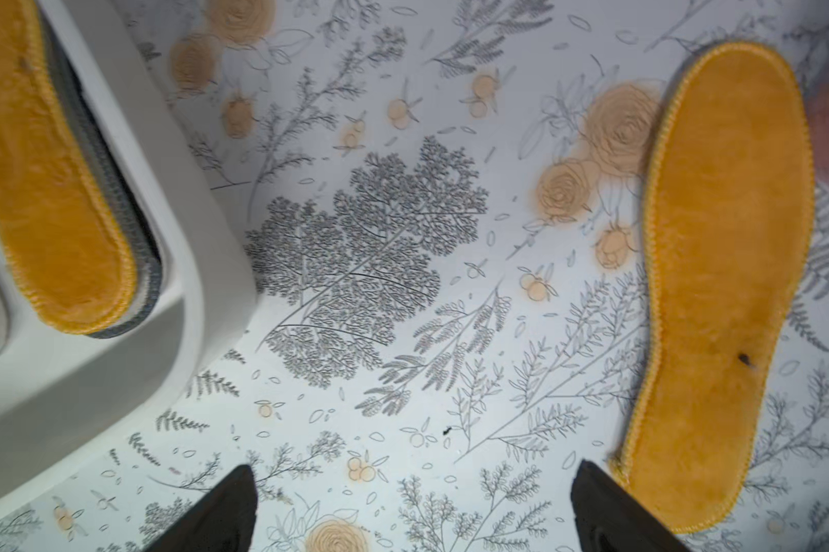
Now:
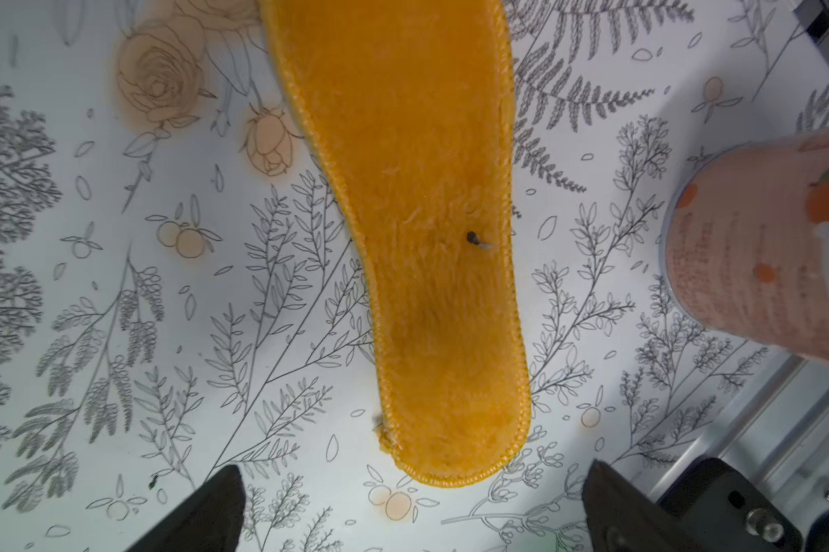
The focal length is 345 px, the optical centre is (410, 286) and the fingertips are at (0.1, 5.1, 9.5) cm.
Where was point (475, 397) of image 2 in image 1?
[699, 469]
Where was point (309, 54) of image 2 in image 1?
[672, 210]
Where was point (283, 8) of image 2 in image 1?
[665, 178]
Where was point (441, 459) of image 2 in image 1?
[655, 503]
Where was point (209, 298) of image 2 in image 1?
[533, 328]
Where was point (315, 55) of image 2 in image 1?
[676, 211]
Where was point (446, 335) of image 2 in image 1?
[697, 417]
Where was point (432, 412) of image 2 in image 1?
[662, 466]
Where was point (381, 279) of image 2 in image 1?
[666, 362]
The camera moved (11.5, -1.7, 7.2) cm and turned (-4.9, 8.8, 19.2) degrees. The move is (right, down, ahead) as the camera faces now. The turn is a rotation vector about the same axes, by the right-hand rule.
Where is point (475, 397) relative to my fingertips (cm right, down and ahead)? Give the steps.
Same point in image 1: (699, 469)
Lens distortion: small
Corrected for the turn = (699, 469) rotated by (4.9, -8.8, -19.2) degrees = (645, 334)
Shift in x = 645 - 475 = 170 px
Pixels from centre = 645 - 410 = 235 px
Depth = (focal length * move right - pixels from centre * move ahead) / shift = (345 * 11.5 - 235 * 7.2) / 170 = (3967.5 - 1692) / 170 = 2275.5 / 170 = 13.4 cm
Right of the camera ~ 2.5 cm
Down from the camera ~ 4.0 cm
From the fingertips = (right, down, depth) - fingertips = (2.5, 4.0, 13.4) - (0.1, 5.1, 9.5) = (2.4, -1.1, 3.9) cm
Between the fingers? no
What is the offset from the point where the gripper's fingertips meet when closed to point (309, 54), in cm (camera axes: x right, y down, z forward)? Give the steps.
Same point in image 1: (672, 210)
Lens distortion: small
Corrected for the turn = (672, 210) rotated by (4.9, -8.8, -19.2) degrees = (564, 118)
Shift in x = 564 - 309 = 255 px
Pixels from centre = 564 - 410 = 154 px
Depth = (focal length * move right - pixels from centre * move ahead) / shift = (345 * 11.5 - 154 * 7.2) / 255 = (3967.5 - 1108.8) / 255 = 2858.7 / 255 = 11.2 cm
Right of the camera ~ -3.3 cm
Down from the camera ~ -7.1 cm
From the fingertips = (right, down, depth) - fingertips = (-3.3, -7.1, 11.2) - (0.1, 5.1, 9.5) = (-3.4, -12.2, 1.7) cm
Between the fingers? no
